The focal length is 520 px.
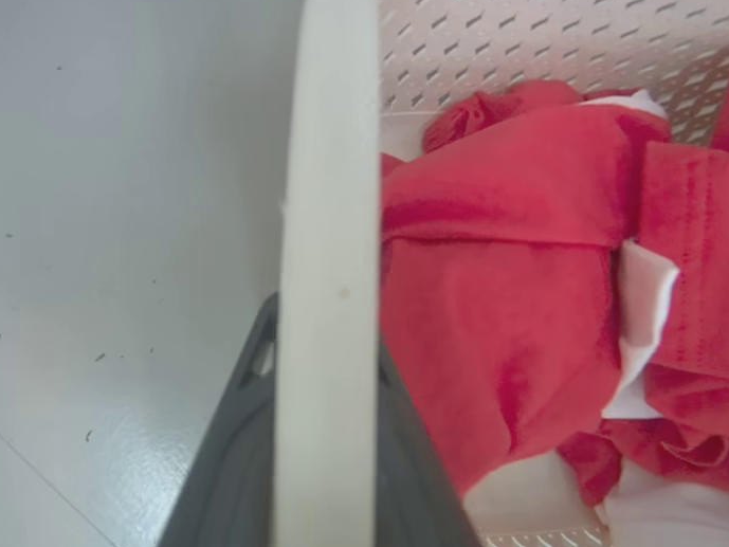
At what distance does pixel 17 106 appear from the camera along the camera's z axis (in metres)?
0.201

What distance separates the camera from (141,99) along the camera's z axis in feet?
0.687

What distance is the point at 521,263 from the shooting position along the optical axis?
140mm

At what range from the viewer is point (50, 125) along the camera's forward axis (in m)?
0.204

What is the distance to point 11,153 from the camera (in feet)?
0.653

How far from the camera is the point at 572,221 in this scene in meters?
0.142

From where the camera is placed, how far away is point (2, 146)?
0.198 meters

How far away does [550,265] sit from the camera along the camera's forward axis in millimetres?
144

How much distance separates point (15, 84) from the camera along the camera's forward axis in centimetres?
20.0
